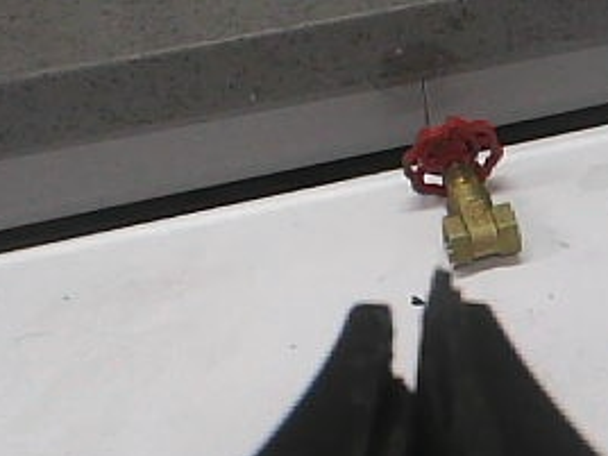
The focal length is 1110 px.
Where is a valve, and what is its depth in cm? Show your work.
Position in the image: (452, 157)
Edge pixels: (445, 120), (474, 260)
Apparent size = sqrt((474 - 445)^2 + (260 - 120)^2) = 143 px
Actual size: about 7.3 cm
Distance = focal length * actual size / apparent size = 1110 * 7.3 / 143 = 56.7 cm
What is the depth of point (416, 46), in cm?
57.6
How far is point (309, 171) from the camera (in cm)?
61.2
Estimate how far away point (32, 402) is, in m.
0.485
